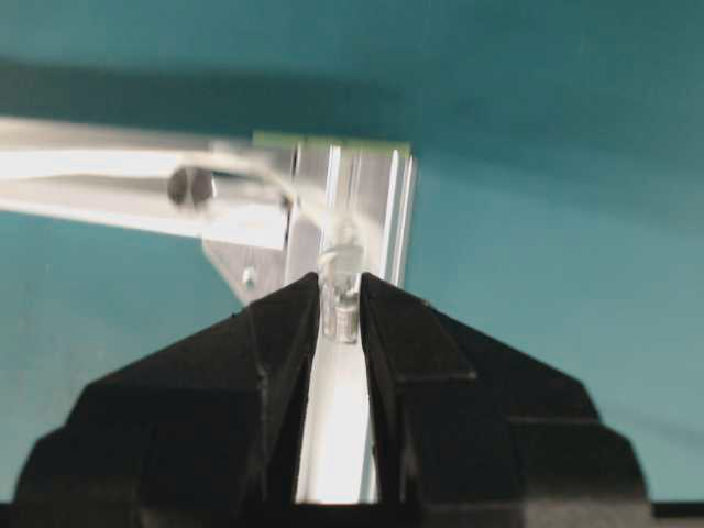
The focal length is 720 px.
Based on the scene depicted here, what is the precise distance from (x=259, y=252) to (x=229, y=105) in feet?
0.190

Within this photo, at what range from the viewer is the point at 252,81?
9.23 inches

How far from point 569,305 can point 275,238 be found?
0.292 feet

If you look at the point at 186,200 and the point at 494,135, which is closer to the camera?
the point at 186,200

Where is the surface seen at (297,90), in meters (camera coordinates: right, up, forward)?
(-0.016, 0.059, 0.230)

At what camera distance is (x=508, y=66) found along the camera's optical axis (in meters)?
0.212

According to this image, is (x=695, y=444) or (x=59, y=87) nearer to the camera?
(x=695, y=444)

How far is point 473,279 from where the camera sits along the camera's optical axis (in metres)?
0.219

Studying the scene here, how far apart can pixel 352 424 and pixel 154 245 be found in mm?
96

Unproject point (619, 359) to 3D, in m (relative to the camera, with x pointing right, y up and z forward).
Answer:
(0.080, -0.025, 0.209)

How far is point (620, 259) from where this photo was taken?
0.207 metres

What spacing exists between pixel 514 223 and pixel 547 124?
0.100ft

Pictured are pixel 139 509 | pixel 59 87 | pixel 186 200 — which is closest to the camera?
pixel 139 509

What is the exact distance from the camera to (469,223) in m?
0.218

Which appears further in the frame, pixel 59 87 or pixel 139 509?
pixel 59 87

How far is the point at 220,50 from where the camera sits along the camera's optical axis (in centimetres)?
23.7

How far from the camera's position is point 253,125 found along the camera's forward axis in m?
0.235

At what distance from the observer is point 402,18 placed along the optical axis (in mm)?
220

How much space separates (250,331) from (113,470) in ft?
0.129

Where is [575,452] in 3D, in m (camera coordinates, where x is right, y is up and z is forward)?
(0.023, -0.018, 0.073)

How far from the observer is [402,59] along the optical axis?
0.221 m

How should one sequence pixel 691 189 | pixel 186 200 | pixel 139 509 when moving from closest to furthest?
pixel 139 509 → pixel 186 200 → pixel 691 189
